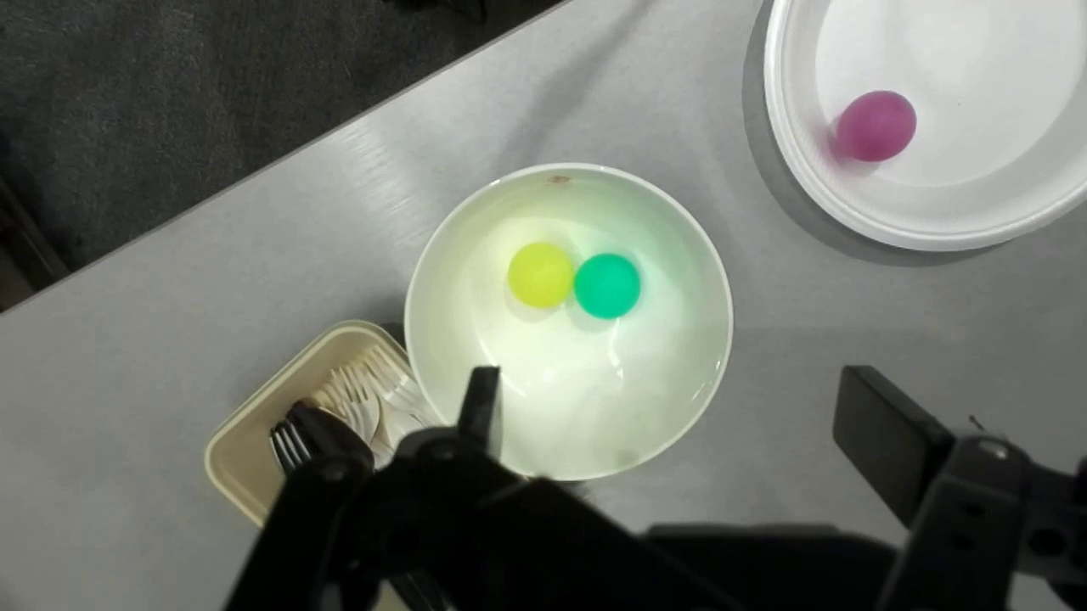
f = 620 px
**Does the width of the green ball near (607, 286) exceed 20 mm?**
Yes.

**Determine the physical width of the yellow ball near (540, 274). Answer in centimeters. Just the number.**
3.9

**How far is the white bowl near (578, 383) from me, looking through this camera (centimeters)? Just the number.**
40.0

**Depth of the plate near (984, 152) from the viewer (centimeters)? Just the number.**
37.8

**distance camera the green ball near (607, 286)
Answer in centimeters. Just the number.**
36.2

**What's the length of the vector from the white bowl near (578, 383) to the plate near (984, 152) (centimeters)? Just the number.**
28.5

